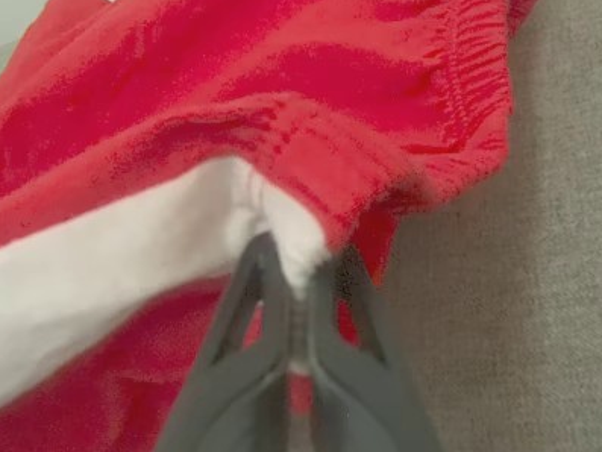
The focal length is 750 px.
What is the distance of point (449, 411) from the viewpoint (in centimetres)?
16.0

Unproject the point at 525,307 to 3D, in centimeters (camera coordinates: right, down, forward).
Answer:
(4.9, 1.8, 16.4)

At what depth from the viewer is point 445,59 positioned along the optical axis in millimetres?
180

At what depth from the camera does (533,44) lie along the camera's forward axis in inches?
8.38

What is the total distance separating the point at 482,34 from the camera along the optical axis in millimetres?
179

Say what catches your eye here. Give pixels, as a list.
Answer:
- stretchy band (470, 25)

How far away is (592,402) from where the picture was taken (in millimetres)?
146

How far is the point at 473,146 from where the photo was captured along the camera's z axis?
0.17 metres

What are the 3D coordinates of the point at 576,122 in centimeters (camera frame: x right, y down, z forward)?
(7.1, -2.7, 18.7)

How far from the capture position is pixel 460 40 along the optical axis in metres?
0.18

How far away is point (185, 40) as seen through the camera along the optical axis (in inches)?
9.12
